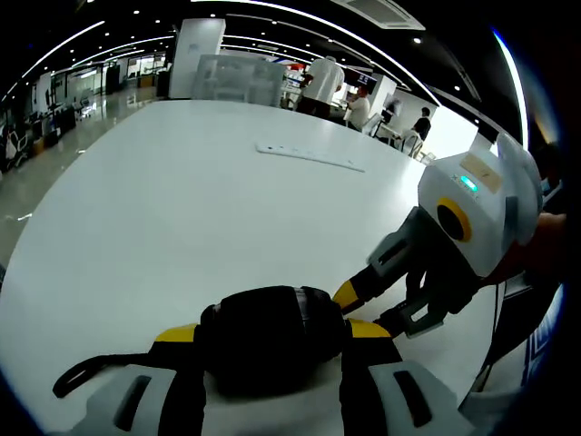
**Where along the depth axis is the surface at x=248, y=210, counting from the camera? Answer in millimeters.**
237

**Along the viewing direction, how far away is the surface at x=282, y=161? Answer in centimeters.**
36.2

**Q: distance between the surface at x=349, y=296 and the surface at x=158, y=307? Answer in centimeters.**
16.2

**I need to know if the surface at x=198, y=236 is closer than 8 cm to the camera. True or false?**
false

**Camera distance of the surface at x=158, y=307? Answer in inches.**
5.1

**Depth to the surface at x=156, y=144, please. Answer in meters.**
0.303

